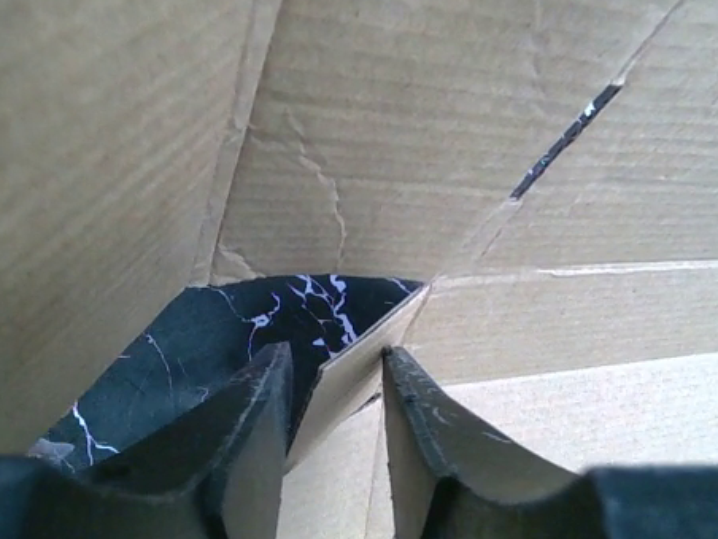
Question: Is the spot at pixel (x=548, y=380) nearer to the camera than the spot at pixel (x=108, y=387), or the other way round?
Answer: The spot at pixel (x=548, y=380), by the look of it.

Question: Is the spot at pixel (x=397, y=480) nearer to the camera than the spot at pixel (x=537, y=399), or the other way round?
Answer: The spot at pixel (x=397, y=480), by the look of it.

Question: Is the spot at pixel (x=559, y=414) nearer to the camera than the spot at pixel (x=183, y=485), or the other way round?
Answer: The spot at pixel (x=183, y=485), by the look of it.

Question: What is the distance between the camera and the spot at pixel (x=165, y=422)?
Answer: The spot at pixel (x=165, y=422) sits about 9.0 in away.

